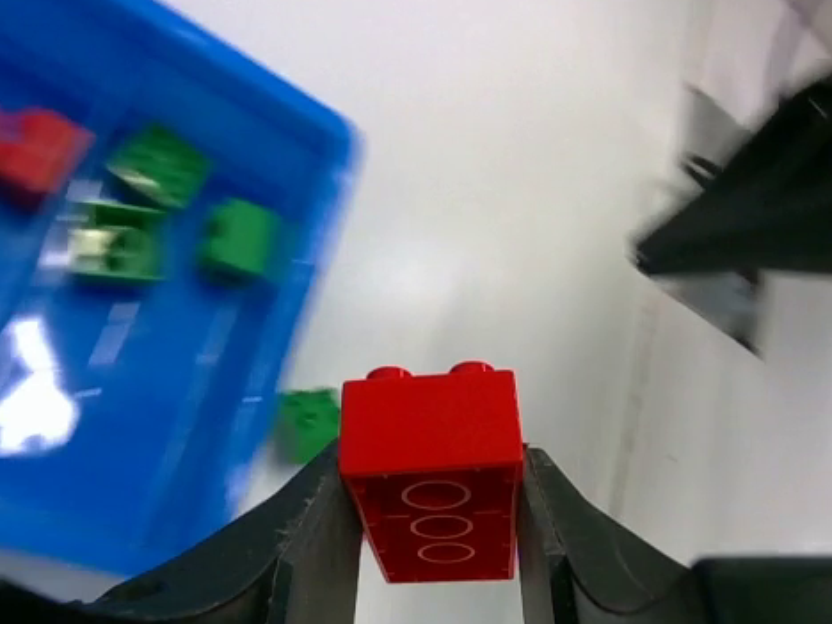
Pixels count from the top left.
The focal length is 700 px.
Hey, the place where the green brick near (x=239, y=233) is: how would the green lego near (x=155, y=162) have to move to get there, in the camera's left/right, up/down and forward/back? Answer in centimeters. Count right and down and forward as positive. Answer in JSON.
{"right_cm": 3.6, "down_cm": 3.1, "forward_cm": 0.6}
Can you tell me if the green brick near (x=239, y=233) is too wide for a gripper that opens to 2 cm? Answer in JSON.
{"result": true}
